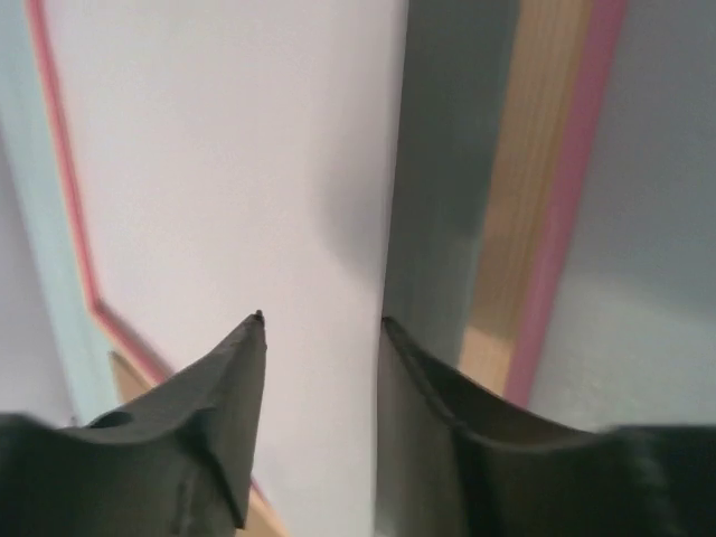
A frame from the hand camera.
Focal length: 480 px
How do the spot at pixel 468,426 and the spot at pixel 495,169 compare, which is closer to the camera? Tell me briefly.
The spot at pixel 468,426, by the look of it.
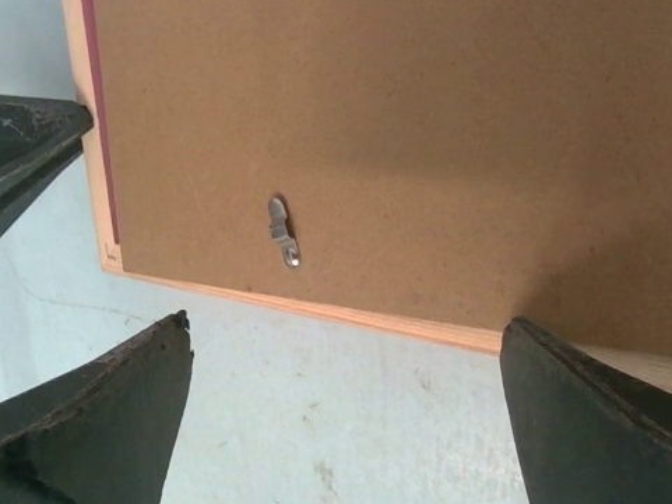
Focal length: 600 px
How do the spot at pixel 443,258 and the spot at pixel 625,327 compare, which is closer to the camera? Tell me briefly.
The spot at pixel 625,327, by the look of it.
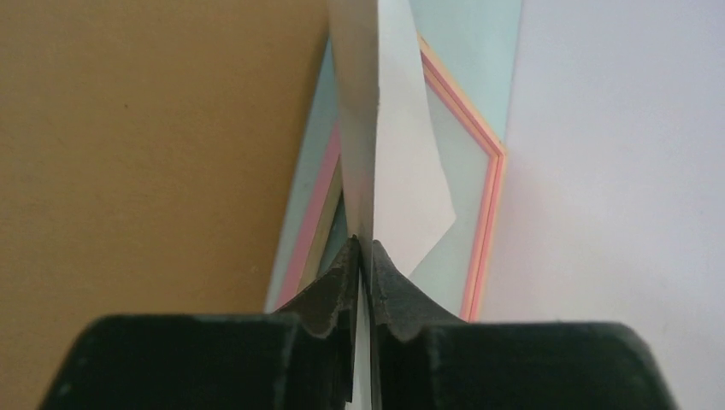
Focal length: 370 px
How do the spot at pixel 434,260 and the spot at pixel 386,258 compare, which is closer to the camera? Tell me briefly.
The spot at pixel 386,258, by the look of it.
